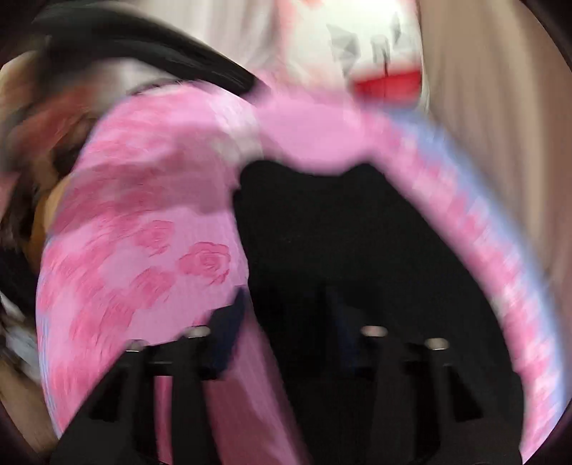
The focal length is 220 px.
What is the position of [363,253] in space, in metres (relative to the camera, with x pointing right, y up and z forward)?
(0.047, -0.011, 0.129)

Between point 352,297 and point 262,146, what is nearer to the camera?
point 352,297

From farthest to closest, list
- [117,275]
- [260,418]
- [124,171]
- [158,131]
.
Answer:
[158,131], [124,171], [117,275], [260,418]

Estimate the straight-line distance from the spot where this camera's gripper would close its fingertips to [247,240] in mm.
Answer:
48

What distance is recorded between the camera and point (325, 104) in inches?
14.13

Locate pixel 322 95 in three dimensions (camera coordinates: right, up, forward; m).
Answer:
(0.076, 0.292, 0.395)

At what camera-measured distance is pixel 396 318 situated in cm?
10.5

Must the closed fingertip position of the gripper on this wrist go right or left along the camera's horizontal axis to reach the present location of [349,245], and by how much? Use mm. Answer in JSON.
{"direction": "right", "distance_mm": 38}

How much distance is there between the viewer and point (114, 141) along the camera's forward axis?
21.9 centimetres

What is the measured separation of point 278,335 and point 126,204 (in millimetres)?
170

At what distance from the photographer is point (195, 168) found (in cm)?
20.0

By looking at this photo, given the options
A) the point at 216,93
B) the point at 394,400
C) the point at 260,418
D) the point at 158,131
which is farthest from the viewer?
the point at 216,93

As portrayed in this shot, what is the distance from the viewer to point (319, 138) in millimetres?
268

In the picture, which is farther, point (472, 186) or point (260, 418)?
point (472, 186)

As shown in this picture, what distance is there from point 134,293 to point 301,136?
25.0 cm

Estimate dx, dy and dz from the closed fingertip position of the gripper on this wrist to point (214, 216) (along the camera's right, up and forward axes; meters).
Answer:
(-0.058, 0.051, 0.039)

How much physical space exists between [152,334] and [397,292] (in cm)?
14.8

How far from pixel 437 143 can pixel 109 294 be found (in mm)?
553

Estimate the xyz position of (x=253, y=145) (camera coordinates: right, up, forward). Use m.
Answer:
(-0.038, 0.102, 0.237)

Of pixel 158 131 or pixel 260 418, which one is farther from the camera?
pixel 158 131

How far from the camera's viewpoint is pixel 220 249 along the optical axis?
0.152 metres

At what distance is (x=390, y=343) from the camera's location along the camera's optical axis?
0.061 meters

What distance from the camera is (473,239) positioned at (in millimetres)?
207

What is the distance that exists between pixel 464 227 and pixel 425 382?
0.259 meters

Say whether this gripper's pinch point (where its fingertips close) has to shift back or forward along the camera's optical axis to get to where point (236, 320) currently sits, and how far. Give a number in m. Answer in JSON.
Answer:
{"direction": "back", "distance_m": 0.044}

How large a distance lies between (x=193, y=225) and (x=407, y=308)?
15.7 cm

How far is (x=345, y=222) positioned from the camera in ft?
0.471
